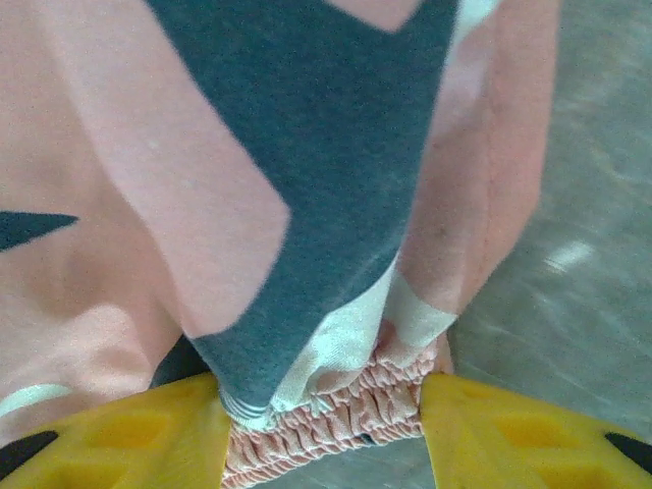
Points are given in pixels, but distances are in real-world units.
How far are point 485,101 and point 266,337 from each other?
0.057 m

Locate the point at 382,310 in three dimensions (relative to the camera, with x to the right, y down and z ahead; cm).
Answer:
(1.0, 1.4, 7.9)

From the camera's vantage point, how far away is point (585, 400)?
0.095m

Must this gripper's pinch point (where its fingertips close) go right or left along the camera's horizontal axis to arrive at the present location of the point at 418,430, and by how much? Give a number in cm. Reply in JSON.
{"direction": "right", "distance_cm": 2.0}

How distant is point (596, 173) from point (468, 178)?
2.6cm

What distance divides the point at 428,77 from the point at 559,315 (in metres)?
0.061

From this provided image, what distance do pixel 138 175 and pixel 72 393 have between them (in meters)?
0.062

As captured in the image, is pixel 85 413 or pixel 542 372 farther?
pixel 542 372

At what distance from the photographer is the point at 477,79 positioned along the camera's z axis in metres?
0.067

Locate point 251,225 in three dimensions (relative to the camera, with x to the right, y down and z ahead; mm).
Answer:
(-13, -3, 65)

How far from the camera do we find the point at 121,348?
0.089 m

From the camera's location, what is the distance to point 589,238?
81mm

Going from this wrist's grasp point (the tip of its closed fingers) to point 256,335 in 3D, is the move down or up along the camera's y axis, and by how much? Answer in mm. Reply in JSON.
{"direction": "up", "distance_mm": 18}

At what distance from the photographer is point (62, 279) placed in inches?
3.33

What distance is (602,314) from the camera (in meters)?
0.087

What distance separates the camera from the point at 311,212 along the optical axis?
2.53 inches

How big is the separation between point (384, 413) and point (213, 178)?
6.4 centimetres

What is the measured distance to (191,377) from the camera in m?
0.085

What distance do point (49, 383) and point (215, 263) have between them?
0.191 ft

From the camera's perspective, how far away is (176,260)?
2.69 inches

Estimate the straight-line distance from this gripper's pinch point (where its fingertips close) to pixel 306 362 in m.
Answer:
0.020

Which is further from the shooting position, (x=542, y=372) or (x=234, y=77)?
(x=542, y=372)

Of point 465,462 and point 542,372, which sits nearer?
point 465,462

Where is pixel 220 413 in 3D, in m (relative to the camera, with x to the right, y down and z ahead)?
(-0.022, 0.035, 0.081)

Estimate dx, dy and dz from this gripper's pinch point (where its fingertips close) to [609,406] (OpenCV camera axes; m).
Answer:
(0.067, 0.005, 0.001)
